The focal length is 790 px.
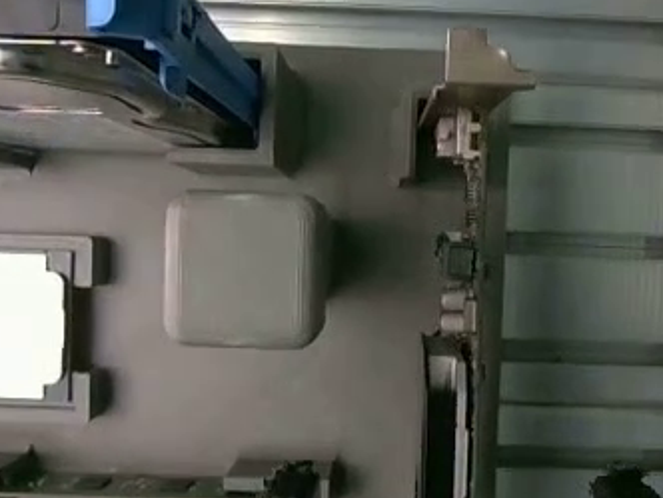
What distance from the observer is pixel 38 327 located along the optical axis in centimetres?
27.8

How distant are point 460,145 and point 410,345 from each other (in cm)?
10.1

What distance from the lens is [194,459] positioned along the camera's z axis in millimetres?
290

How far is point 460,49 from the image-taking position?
0.531 feet

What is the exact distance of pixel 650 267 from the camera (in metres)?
0.280

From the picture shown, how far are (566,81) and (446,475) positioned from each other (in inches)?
6.02

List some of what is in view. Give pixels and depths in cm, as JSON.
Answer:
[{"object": "holder tray", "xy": [356, 185], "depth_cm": 28.4}, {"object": "processor", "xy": [6, 323], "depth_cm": 27.9}, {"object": "memory stick", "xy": [118, 479], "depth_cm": 28.5}, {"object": "blue clip", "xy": [126, 13], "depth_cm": 13.2}, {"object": "grey block", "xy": [244, 271], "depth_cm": 14.6}, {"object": "gpu", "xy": [446, 451], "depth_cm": 20.8}]

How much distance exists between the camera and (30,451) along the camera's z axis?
0.292m

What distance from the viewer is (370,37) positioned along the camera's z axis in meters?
0.289

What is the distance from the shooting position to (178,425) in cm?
29.0

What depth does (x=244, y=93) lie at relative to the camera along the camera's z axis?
0.761ft

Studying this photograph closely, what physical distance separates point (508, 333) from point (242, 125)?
123mm

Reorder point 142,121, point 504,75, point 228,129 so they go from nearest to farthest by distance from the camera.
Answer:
point 504,75 → point 142,121 → point 228,129

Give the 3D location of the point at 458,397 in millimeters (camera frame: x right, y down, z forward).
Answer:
(34, 39, 207)

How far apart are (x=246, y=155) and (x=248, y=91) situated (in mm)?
21

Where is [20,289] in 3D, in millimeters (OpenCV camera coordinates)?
(-105, 14, 279)

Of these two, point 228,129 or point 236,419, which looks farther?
point 236,419

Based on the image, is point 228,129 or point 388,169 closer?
point 228,129
